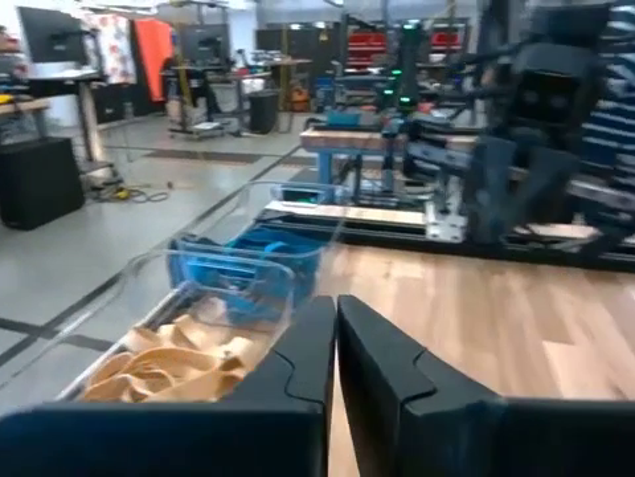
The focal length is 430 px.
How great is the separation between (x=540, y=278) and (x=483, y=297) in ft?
0.358

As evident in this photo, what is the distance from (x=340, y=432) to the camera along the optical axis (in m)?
0.356

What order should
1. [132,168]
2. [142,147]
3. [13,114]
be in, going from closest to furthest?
1. [13,114]
2. [132,168]
3. [142,147]

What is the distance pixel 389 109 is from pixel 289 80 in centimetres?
401.1

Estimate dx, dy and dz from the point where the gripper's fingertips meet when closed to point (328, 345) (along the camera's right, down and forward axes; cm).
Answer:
(-0.3, -0.1, -3.3)

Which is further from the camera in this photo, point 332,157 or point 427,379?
point 332,157

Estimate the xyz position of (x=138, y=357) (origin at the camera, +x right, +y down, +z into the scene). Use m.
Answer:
(-0.153, 0.101, 0.356)

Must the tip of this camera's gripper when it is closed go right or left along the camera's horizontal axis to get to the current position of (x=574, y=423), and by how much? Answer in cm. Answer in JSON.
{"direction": "right", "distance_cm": 1.6}

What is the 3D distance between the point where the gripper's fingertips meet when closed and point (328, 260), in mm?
549

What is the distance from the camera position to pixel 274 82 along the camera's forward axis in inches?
218.93

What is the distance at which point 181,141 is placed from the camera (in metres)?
5.753

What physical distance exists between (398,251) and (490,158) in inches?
15.15

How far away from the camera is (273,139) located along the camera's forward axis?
5841 millimetres

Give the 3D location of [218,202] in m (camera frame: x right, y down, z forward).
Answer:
(-0.871, -0.320, 3.748)

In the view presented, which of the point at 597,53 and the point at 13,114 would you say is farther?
the point at 13,114

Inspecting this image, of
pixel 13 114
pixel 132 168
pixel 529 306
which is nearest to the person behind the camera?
pixel 529 306

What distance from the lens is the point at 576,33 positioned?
329 millimetres

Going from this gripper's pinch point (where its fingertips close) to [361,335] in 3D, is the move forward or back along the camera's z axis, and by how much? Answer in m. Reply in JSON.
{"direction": "back", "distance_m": 0.028}

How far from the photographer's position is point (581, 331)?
0.493m

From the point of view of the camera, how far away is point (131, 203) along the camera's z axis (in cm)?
370.9

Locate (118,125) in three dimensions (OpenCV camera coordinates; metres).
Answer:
(-2.561, -1.453, 5.389)

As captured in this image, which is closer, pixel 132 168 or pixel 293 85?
pixel 132 168

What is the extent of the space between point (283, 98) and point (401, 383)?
588.5 centimetres

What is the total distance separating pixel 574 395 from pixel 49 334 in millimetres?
2157

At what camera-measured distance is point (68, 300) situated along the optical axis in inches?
87.68

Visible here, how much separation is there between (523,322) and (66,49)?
466.3cm

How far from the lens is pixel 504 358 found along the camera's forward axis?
450 mm
